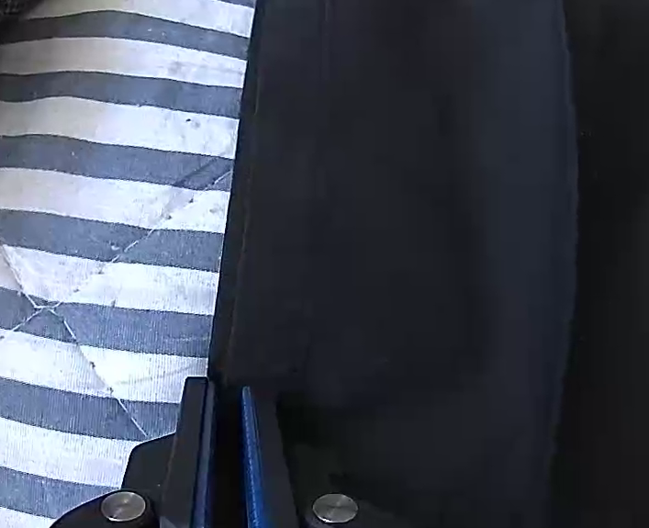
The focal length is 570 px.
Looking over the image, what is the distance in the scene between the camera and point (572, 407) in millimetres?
132

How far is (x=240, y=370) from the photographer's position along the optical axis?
0.405 ft

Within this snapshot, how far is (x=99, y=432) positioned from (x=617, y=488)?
0.438 ft

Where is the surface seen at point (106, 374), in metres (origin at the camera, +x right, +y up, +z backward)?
(-0.050, -0.026, -0.123)

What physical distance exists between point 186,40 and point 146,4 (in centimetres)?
2.1

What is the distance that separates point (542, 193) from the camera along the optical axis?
14.6cm

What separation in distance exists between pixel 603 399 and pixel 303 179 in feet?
0.322

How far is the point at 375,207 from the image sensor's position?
0.456ft

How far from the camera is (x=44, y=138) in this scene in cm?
13.8

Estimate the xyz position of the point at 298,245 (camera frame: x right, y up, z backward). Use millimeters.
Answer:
(-6, 4, -134)

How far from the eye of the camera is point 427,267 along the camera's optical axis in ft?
0.448

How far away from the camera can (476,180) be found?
14.6cm

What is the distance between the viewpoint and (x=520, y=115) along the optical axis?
15.3 cm

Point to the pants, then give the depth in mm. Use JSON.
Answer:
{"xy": [546, 190], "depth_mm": 147}

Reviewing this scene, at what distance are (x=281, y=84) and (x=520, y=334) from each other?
0.296 feet
